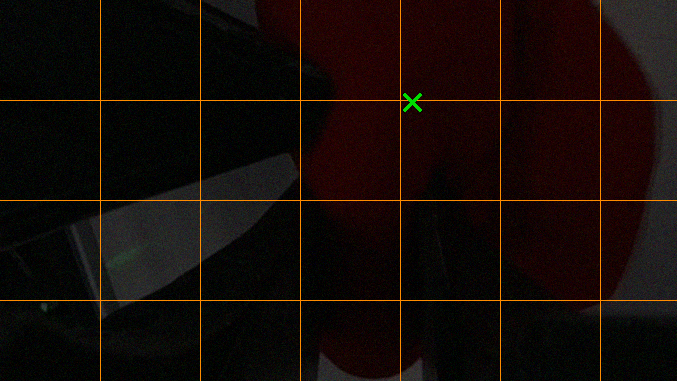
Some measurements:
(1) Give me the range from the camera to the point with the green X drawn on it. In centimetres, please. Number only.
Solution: 11.8
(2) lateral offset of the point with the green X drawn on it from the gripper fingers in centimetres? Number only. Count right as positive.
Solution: 0.8
